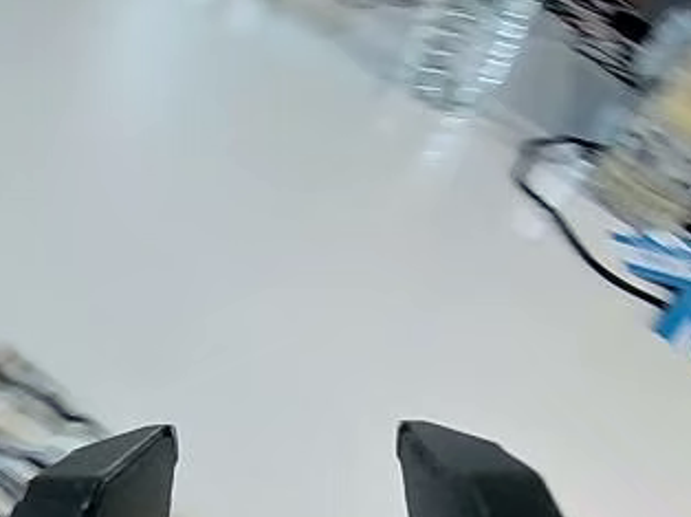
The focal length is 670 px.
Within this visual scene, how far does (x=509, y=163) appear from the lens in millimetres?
541

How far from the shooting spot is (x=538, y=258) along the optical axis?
1.399 ft

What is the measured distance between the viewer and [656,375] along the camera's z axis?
0.360 metres

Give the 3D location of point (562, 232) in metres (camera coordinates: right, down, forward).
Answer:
(0.143, -0.015, 0.470)

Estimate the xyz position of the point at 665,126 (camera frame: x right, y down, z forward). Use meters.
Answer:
(0.221, -0.087, 0.514)

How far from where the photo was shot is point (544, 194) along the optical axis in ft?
1.668

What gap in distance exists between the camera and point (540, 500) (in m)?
0.069

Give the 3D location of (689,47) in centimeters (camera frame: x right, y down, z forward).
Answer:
(22.8, -13.5, 50.6)

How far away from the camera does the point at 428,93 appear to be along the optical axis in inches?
22.64

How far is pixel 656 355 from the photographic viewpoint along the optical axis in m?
0.378

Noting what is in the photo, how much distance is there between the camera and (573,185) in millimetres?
535

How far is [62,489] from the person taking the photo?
0.069 metres
